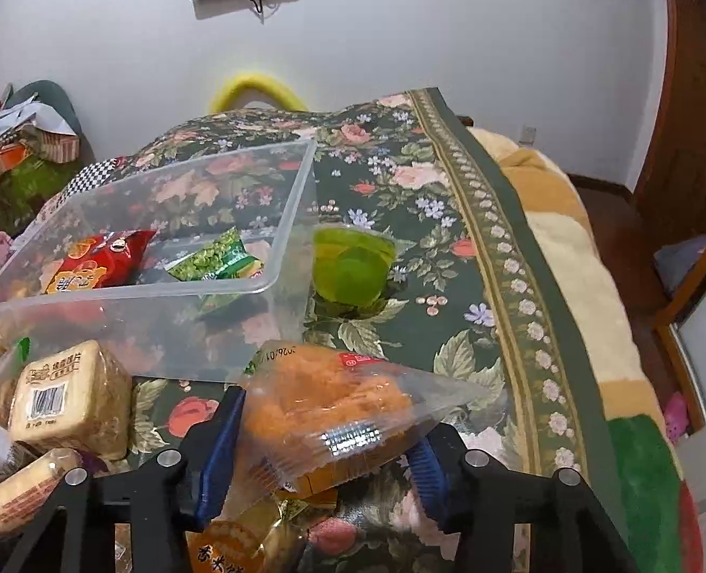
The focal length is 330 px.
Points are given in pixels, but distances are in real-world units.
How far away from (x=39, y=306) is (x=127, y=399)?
0.07 m

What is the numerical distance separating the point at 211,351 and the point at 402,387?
0.09 metres

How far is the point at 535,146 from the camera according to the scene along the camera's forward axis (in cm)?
140.4

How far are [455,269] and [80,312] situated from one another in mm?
221

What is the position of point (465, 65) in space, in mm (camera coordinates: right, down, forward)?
(507, -960, 1128)

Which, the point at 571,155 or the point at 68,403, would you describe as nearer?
the point at 68,403

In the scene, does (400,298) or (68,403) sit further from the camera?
(400,298)

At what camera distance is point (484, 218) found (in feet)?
0.80

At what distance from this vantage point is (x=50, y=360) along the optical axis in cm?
12.5

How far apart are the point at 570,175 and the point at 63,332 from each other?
2.08 metres

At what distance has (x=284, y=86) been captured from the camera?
117.0 cm

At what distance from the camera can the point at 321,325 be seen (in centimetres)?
18.7

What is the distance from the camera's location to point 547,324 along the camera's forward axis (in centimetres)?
16.9

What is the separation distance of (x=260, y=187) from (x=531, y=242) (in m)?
0.21

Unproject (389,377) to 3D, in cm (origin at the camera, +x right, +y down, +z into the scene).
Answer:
(1.1, 2.7, 9.7)

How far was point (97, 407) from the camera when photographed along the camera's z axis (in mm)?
112

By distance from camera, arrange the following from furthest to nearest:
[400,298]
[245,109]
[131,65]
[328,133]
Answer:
[131,65] → [245,109] → [328,133] → [400,298]

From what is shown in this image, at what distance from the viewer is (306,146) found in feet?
0.72

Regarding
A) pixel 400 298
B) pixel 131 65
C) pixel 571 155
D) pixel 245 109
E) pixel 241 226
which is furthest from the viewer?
pixel 571 155

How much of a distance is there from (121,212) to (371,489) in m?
0.30

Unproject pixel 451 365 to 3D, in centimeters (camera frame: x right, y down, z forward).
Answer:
(5.1, 3.9, 15.8)

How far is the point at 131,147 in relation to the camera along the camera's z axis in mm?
1226

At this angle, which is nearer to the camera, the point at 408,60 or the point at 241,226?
the point at 241,226
